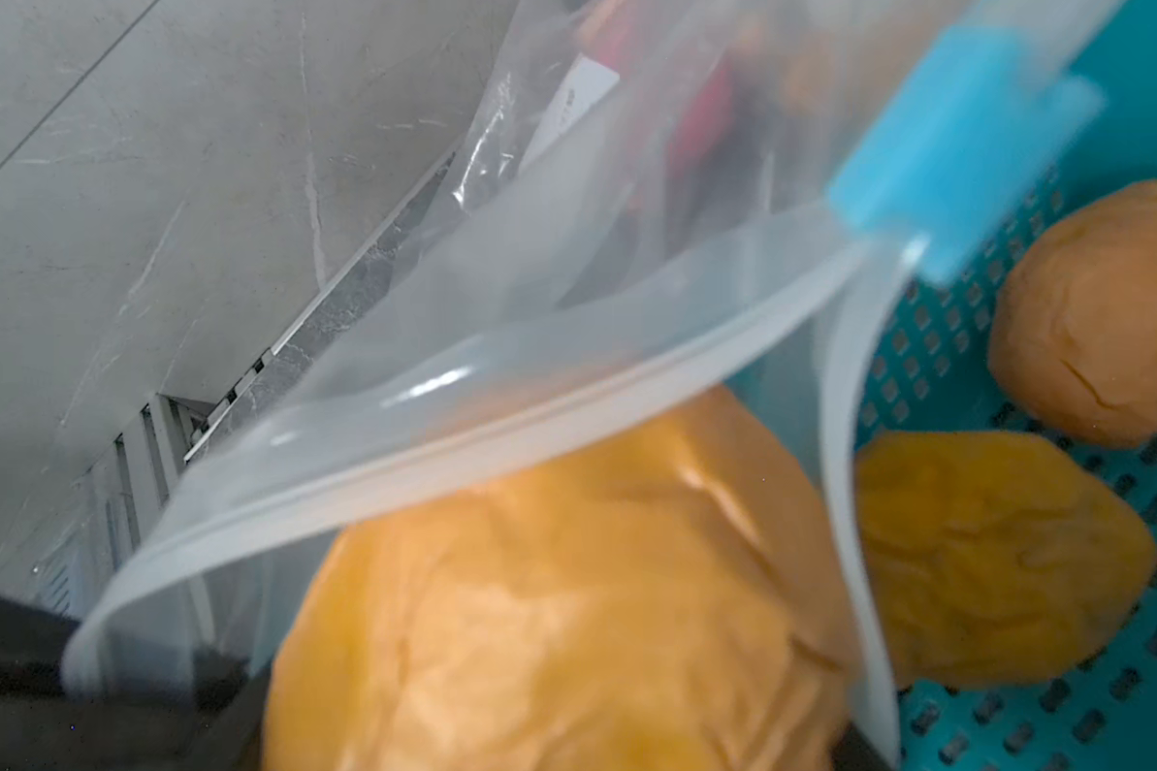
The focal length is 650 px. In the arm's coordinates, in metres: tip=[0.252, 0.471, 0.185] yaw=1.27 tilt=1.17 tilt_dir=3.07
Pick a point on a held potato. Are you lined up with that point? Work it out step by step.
Held potato: pixel (559, 671)
Spot straight below the gripper: (551, 668)
Offset right in the picture: about 0.018 m
Offset up in the picture: about -0.007 m
Picture right, in the arm's axes = (cos(yaw), sin(yaw)) = (cos(1.27), sin(1.27)) = (0.296, 0.955)
Picture up, in the arm's axes = (-sin(yaw), cos(yaw)) = (-0.955, 0.296)
Move = offset right * picture right + offset up * picture up = 0.018 * (0.296, 0.955) + (-0.007) * (-0.955, 0.296) = (0.012, 0.015) m
Target = tip + move = (0.252, 0.471) + (0.012, 0.015) = (0.264, 0.486) m
Distance to move = sqrt(0.012^2 + 0.015^2) = 0.019 m
Lined up (within 0.02 m)? 0.019 < 0.02, so yes
